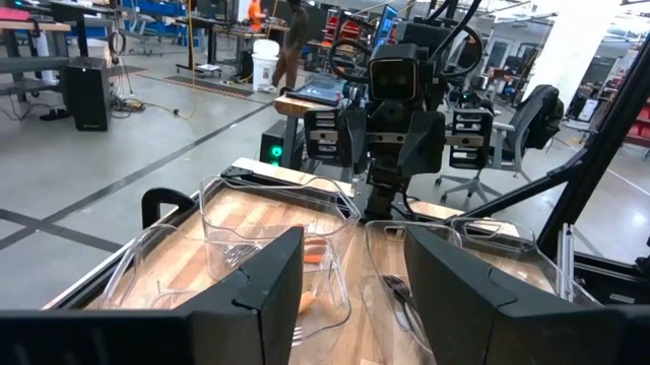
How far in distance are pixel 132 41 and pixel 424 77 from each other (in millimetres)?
7074

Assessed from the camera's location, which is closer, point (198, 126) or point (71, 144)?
point (71, 144)

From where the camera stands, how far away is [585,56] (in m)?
4.317

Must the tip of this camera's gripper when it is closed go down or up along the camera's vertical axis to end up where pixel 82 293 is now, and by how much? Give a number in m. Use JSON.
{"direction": "down", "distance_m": 0.124}

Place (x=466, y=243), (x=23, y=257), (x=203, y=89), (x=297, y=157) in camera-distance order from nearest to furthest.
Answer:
(x=466, y=243), (x=23, y=257), (x=297, y=157), (x=203, y=89)

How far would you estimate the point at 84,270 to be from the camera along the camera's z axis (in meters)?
1.559

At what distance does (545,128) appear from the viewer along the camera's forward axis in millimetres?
2591

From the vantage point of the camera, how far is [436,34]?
0.355 meters

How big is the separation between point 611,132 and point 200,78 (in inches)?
225.15

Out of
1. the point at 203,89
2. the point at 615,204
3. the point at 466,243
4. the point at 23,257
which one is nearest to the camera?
the point at 466,243

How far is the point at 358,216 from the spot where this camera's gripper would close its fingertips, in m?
0.586

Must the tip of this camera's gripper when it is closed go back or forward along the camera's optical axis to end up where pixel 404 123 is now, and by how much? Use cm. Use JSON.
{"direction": "forward", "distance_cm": 22.1}

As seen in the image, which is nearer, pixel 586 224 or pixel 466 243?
pixel 466 243

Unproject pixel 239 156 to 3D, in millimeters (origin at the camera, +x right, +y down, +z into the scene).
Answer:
(-824, -268, 3086)

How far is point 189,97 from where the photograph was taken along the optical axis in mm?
4474

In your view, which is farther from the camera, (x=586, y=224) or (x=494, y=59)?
(x=494, y=59)

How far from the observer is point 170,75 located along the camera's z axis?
17.173ft

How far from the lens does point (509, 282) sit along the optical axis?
0.067 meters

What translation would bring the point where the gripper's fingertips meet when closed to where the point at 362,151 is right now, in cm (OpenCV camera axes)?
(2.1, -4.9, 18.0)

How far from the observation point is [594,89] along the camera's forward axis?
487.9 cm

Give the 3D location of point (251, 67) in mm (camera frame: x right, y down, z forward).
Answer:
(-1289, -2008, 5585)

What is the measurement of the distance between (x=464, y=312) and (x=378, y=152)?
0.973 feet

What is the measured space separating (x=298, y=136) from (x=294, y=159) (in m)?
0.185

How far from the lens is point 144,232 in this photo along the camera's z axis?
543 mm

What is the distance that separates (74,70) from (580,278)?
3.620m

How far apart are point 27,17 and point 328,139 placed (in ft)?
12.578

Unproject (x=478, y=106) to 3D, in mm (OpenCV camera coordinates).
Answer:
(146, -75, 315)
